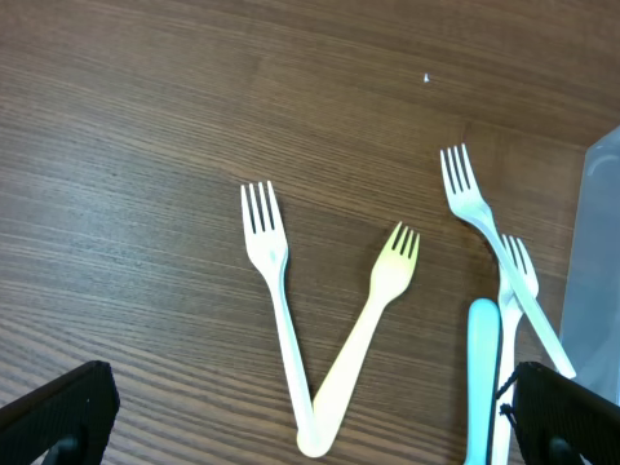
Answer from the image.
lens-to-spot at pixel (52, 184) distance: 27.4 cm
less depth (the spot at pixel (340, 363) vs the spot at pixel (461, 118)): The spot at pixel (340, 363)
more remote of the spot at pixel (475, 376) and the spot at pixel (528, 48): The spot at pixel (528, 48)
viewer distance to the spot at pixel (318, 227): 28.6 cm
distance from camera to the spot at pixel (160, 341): 25.8 cm
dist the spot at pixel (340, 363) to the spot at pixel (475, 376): 8.9 cm
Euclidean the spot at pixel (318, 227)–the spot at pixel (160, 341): 12.3 cm
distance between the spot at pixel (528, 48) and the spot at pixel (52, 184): 37.6 cm
